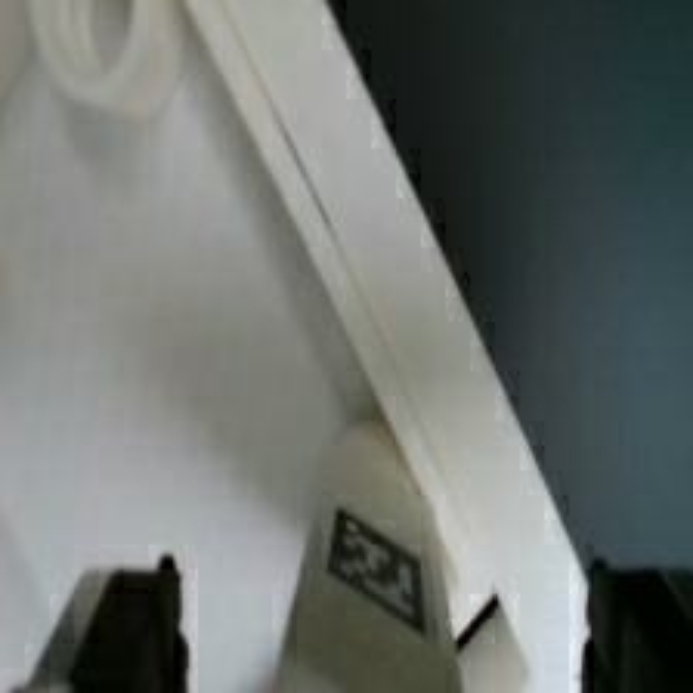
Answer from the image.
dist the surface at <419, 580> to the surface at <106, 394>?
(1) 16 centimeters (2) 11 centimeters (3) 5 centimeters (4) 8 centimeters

2

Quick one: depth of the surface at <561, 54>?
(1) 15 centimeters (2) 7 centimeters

1

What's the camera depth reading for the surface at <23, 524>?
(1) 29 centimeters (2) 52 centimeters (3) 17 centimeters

3

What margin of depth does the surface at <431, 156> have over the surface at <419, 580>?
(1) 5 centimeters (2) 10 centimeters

1

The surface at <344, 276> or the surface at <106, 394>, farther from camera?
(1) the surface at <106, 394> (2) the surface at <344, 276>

1

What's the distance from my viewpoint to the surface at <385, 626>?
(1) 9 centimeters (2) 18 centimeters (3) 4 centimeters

1

